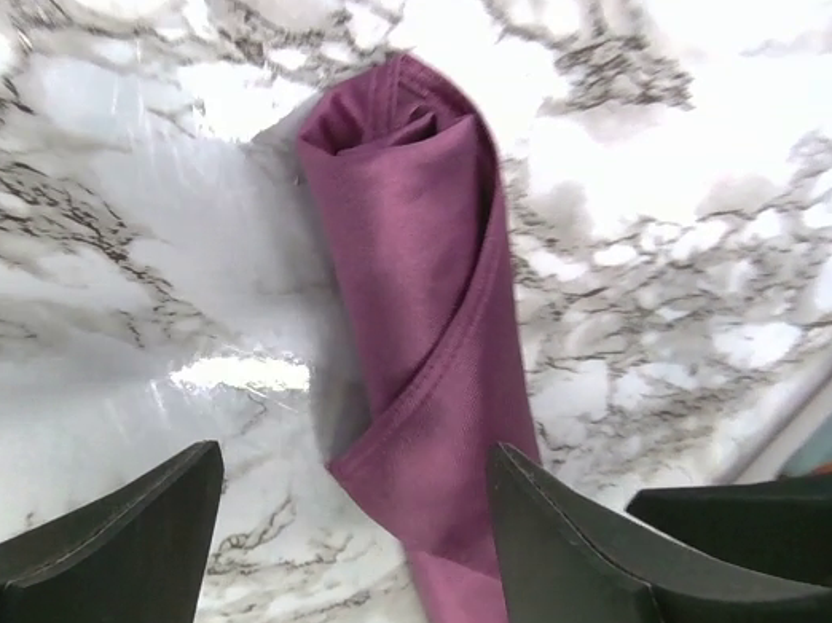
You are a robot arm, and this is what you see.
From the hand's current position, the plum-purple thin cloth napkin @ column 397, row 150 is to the right.
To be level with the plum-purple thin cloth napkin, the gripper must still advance 0.054 meters.
